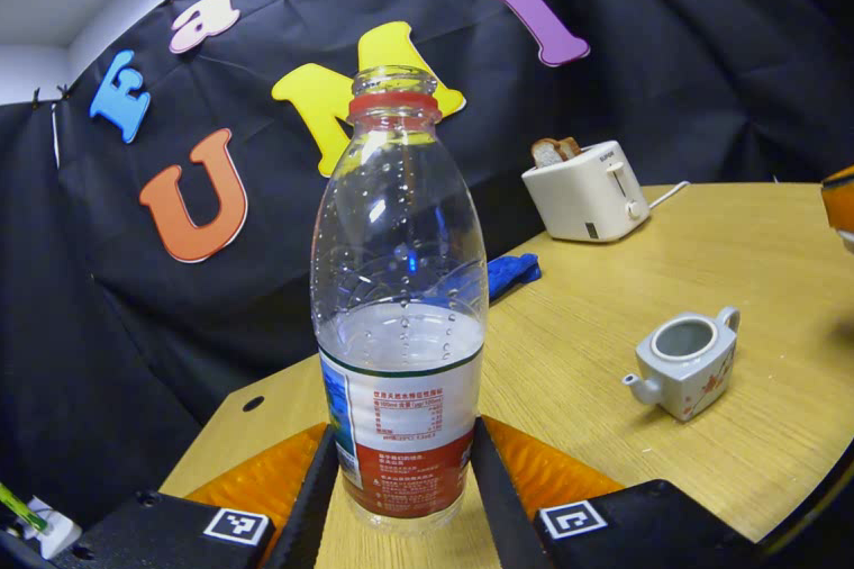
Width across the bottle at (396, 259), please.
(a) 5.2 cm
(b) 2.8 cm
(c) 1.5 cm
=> a
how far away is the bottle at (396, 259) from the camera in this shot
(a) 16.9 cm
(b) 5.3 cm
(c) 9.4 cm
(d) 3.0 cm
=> c
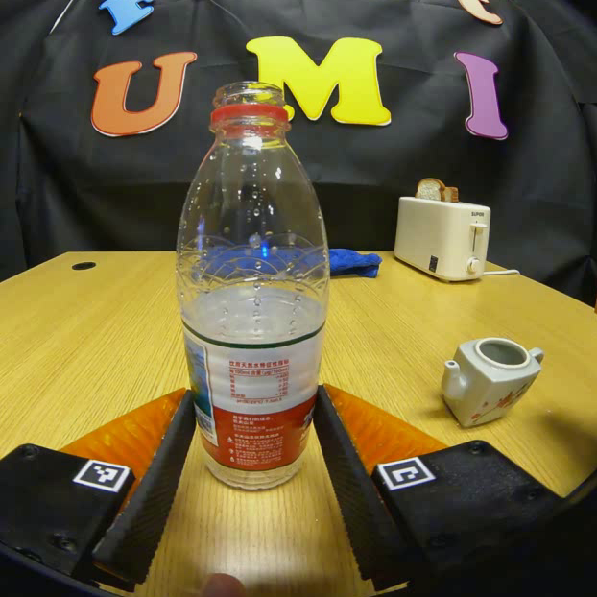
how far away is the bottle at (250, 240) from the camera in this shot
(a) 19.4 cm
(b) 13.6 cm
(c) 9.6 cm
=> c
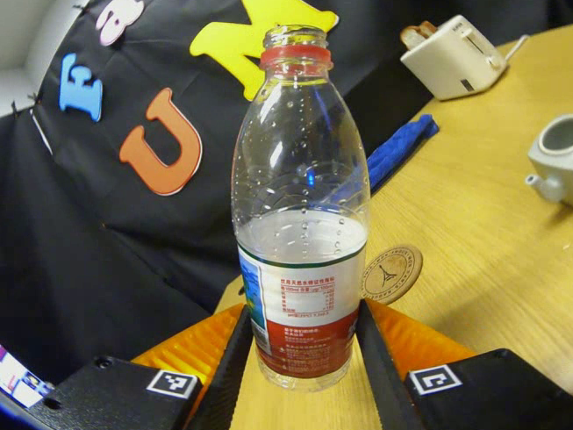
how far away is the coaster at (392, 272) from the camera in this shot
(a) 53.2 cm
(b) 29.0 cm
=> b
